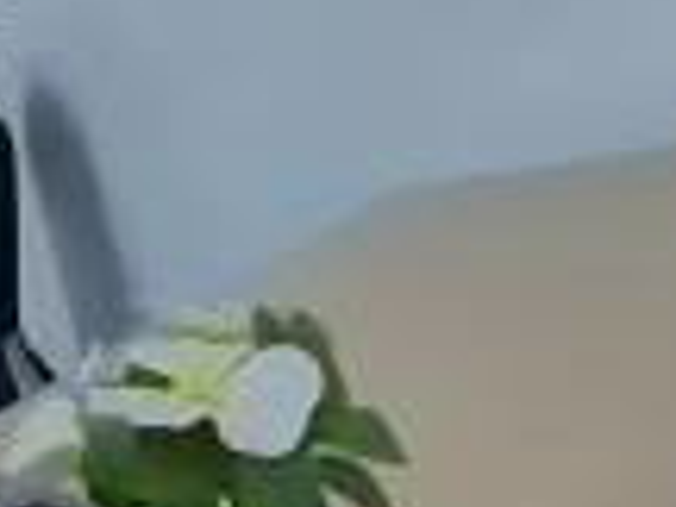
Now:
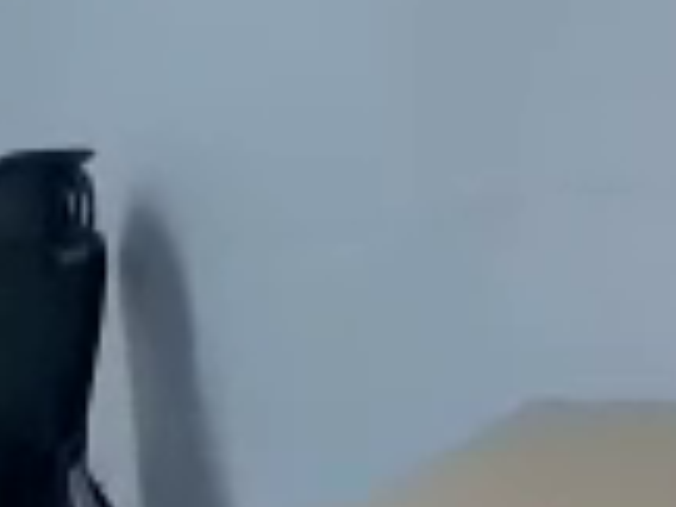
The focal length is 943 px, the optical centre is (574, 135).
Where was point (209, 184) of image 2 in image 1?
[98, 52]
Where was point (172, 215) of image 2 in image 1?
[68, 91]
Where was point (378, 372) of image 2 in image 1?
[267, 201]
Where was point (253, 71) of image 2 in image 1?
out of view
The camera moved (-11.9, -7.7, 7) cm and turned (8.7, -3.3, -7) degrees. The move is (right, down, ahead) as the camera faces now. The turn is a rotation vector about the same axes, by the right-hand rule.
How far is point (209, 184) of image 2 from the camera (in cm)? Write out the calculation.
Same point in image 1: (98, 52)
Lens distortion: too large to triangulate
Depth by eye ≈ 140.6 cm
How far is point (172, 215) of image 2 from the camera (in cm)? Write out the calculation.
Same point in image 1: (68, 91)
Lens distortion: too large to triangulate
Depth by eye ≈ 147.8 cm
